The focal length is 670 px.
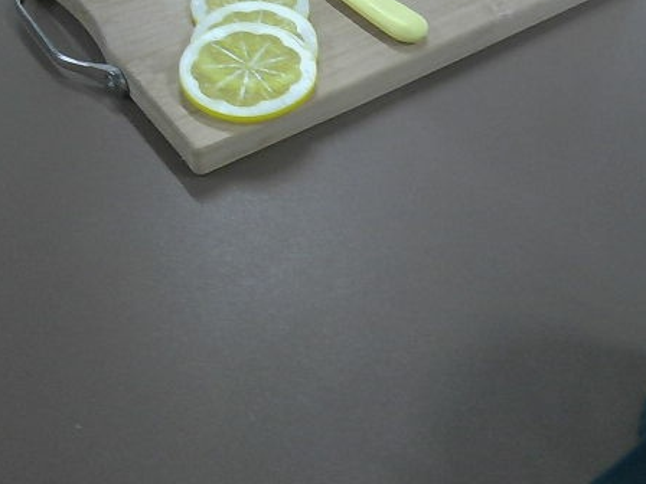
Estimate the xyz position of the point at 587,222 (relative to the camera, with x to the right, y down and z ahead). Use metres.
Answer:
(0.113, -0.008, 0.281)

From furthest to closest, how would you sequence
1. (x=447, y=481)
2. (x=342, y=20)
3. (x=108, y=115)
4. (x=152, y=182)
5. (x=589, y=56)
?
(x=589, y=56)
(x=342, y=20)
(x=108, y=115)
(x=152, y=182)
(x=447, y=481)

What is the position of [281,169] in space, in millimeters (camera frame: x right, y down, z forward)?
(-18, -31, 289)

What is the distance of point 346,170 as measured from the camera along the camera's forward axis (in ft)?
0.95

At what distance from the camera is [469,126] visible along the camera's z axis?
313 mm

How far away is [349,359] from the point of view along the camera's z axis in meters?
0.24

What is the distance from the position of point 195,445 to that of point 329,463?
4.2 centimetres

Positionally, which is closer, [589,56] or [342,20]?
[342,20]

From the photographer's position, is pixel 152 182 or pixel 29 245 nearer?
pixel 29 245

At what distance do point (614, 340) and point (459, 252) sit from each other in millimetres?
67

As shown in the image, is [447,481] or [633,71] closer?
[447,481]

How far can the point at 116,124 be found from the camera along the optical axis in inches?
11.81

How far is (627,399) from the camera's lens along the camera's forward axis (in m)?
0.23

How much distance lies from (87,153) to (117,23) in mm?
71

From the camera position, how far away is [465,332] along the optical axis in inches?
9.68

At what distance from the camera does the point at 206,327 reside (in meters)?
0.24

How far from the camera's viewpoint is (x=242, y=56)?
293 millimetres

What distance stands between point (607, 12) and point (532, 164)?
14.7 cm

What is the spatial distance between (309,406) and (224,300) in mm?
51

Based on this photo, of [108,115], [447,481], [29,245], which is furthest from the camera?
[108,115]

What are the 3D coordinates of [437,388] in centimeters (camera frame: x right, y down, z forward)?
(4.0, 5.0, 23.2)

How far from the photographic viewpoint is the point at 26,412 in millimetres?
220

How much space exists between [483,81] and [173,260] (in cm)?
18.1
